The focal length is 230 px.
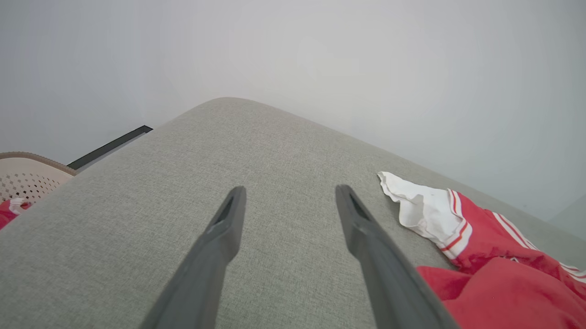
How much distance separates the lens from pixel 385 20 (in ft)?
1.583

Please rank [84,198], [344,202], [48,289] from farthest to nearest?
[84,198], [48,289], [344,202]

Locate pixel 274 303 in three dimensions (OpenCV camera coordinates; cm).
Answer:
(-1.3, 11.8, 18.2)

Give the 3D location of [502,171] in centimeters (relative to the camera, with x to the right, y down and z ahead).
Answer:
(59.5, 3.3, 60.5)

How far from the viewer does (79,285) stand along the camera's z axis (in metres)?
0.159

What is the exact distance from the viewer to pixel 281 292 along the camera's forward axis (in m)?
0.189

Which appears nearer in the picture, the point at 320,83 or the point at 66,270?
the point at 66,270

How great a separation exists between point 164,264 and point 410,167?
412mm

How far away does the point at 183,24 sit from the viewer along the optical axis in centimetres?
60.4

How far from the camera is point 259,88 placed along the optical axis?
0.647 m

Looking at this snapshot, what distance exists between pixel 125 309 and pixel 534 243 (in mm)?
530

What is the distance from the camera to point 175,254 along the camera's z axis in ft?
0.629

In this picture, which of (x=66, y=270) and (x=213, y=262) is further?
(x=66, y=270)

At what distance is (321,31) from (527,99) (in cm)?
51.3

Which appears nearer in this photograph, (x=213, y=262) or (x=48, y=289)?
(x=213, y=262)

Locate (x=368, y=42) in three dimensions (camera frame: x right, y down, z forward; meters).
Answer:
(0.180, -0.273, 0.515)

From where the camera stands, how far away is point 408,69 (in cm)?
52.5

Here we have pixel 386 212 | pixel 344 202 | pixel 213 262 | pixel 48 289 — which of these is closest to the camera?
pixel 213 262

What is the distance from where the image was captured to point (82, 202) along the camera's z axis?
209mm

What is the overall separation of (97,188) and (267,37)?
499mm

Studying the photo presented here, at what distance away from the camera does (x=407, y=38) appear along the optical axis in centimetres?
49.1

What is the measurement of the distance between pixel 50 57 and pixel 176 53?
0.944 ft

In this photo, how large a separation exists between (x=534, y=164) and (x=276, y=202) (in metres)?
0.750
